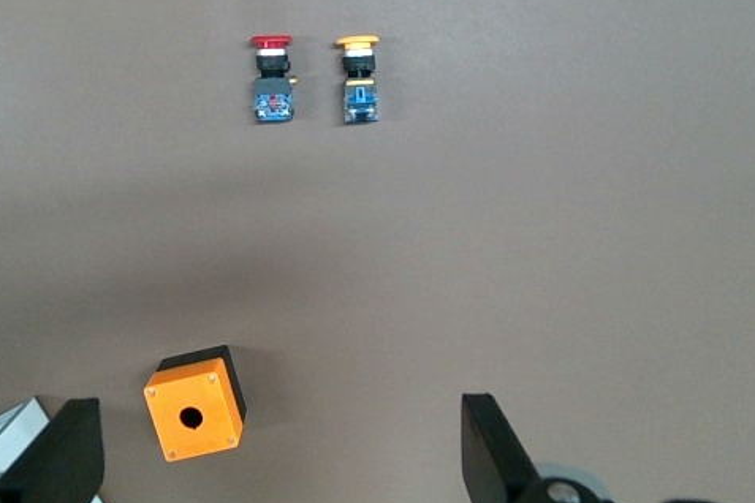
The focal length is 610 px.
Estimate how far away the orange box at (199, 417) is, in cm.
58.0
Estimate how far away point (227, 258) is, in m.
0.61
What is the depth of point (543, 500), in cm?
10.4
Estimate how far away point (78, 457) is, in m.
0.14
